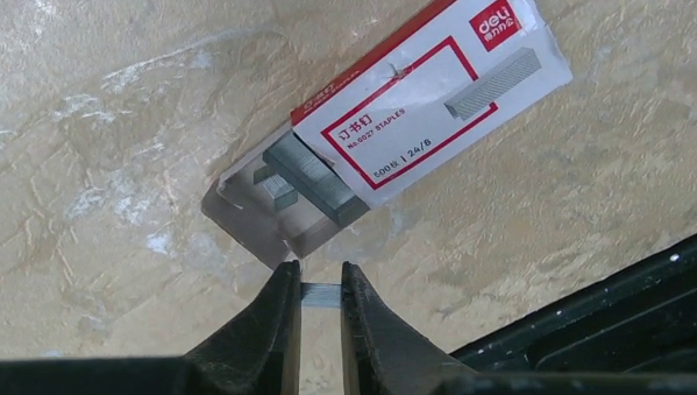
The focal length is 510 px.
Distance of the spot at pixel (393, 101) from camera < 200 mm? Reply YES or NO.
YES

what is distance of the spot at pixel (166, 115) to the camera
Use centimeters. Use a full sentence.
In camera coordinates, the spot at pixel (166, 115) has a depth of 15 cm.

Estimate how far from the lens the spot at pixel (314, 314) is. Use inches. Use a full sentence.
In camera coordinates, the spot at pixel (314, 314) has a depth of 8 in.

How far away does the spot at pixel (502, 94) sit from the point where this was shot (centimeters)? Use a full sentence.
The spot at pixel (502, 94) lies at roughly 14 cm from the camera.

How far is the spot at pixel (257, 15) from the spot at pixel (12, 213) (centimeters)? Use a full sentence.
The direct distance between the spot at pixel (257, 15) and the spot at pixel (12, 213) works out to 10 cm.

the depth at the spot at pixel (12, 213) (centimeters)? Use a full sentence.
The z-distance from the camera to the spot at pixel (12, 213) is 16 cm.

